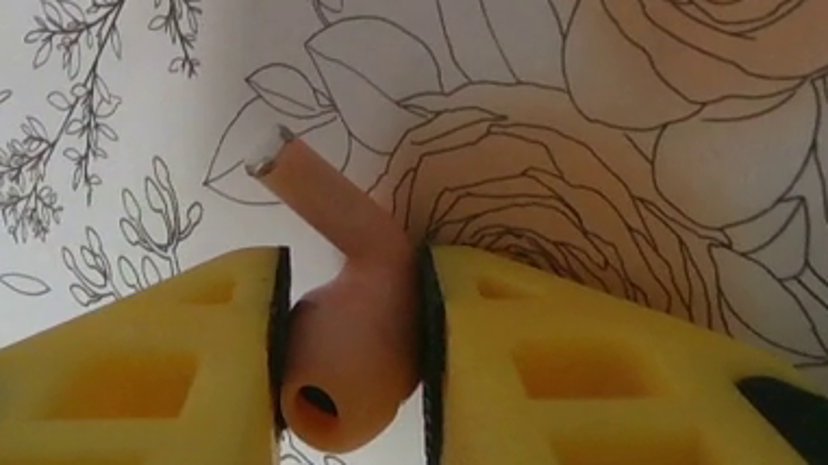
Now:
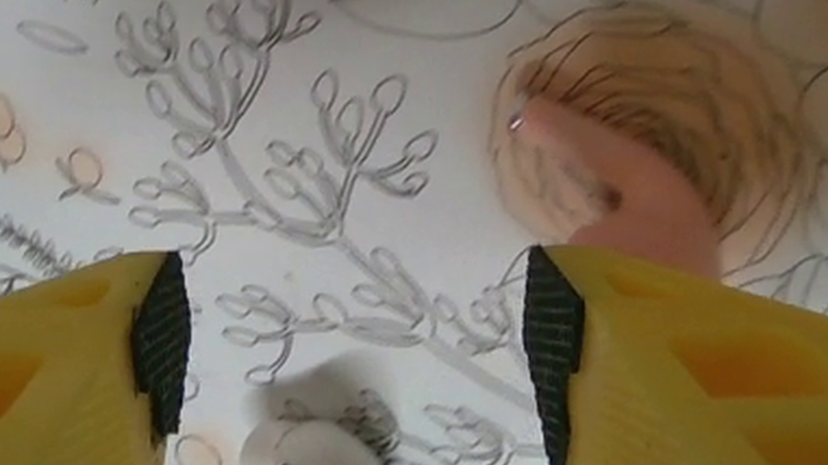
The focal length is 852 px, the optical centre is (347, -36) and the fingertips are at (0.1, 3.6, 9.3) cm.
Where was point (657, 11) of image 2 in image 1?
[473, 113]
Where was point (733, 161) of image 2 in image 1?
[617, 269]
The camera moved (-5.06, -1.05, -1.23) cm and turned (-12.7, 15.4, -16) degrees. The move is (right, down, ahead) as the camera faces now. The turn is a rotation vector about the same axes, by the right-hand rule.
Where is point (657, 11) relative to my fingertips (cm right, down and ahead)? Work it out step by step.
Same point in image 1: (473, 113)
Lens distortion: small
Without the rotation = (473, 113) rotated by (12.7, -15.4, 16) degrees = (225, -79)
Shift in x = 225 − 657 = -432 px
Pixels from centre = 225 − 347 = -122 px
Depth = (focal length × move right − pixels from centre × move ahead) ÷ shift = (852 × (-5.06) − (-122) × (-1.23)) ÷ (-432) = (-4311.12 − 150.06) ÷ (-432) = -4461.18 ÷ (-432) = 10.3 cm
Right of the camera = (x − centre x) × depth ÷ focal length = (657 − 347) × 10.3 ÷ 852 = 3.7 cm
Down from the camera = (y − centre y) × depth ÷ focal length = (11 − (-36)) × 10.3 ÷ 852 = 0.6 cm
Offset = (right, down, depth) − fingertips = (3.7, 0.6, 10.3) − (0.1, 3.6, 9.3) = (3.6, -3.0, 1.0) cm
Between the fingers? no
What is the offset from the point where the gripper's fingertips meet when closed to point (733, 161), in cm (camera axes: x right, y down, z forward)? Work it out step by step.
Same point in image 1: (617, 269)
Lens distortion: small
Without the rotation = (617, 269) rotated by (12.7, -15.4, 16) degrees = (313, 89)
Shift in x = 313 − 733 = -420 px
Pixels from centre = 313 − 347 = -34 px
Depth = (focal length × move right − pixels from centre × move ahead) ÷ shift = (852 × (-5.06) − (-34) × (-1.23)) ÷ (-420) = (-4311.12 − 41.82) ÷ (-420) = -4352.94 ÷ (-420) = 10.4 cm
Right of the camera = (x − centre x) × depth ÷ focal length = (733 − 347) × 10.4 ÷ 852 = 4.7 cm
Down from the camera = (y − centre y) × depth ÷ focal length = (161 − (-36)) × 10.4 ÷ 852 = 2.4 cm
Offset = (right, down, depth) − fingertips = (4.7, 2.4, 10.4) − (0.1, 3.6, 9.3) = (4.6, -1.2, 1.1) cm
Between the fingers? maybe
